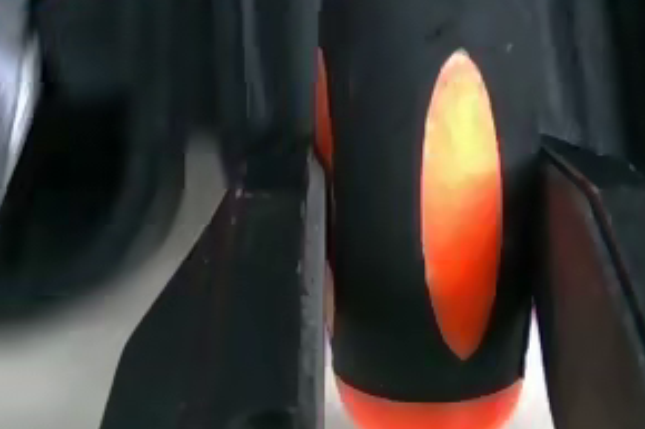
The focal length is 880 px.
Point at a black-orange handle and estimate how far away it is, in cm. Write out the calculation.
Pixel: (425, 34)
Opposite edges: (323, 46), (530, 46)
Size in the image = 530 - 323 = 207 px
Real size: about 2.0 cm
Depth = focal length * real size / size in the image = 880 * 2.0 / 207 = 8.5 cm
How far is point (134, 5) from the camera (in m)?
0.131
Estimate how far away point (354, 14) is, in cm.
8.4
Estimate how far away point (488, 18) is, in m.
0.084
